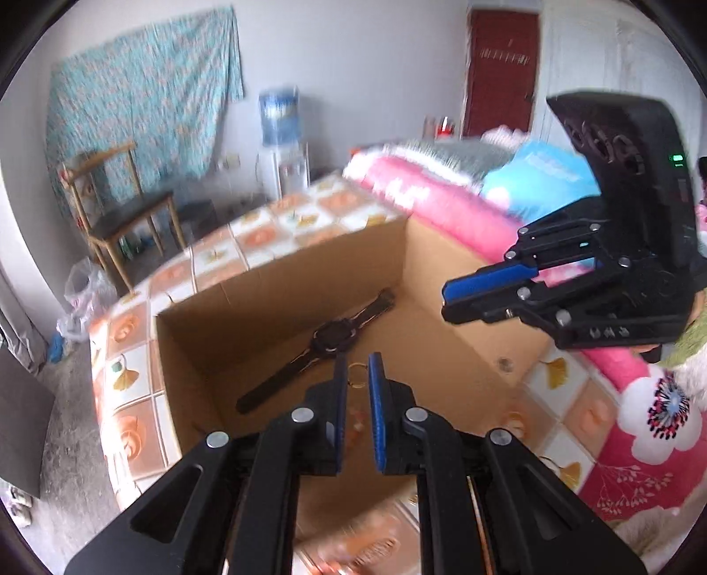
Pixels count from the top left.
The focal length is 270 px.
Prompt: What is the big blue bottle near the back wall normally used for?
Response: It normally holds drinking water for a dispenser.

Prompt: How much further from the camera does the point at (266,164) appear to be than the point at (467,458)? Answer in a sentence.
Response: It's 1.392 meters deeper.

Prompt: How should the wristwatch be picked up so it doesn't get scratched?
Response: Grip it gently by the strap and lift it straight up, keeping its face from rubbing against anything.

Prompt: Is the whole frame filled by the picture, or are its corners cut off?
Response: The corners are dark and cut off, giving the picture a rounded edge.

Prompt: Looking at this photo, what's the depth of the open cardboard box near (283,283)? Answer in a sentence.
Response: The open cardboard box near (283,283) sits about 0.254 meters away.

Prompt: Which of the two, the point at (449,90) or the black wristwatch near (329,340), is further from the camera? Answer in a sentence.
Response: The point at (449,90) is the farther one.

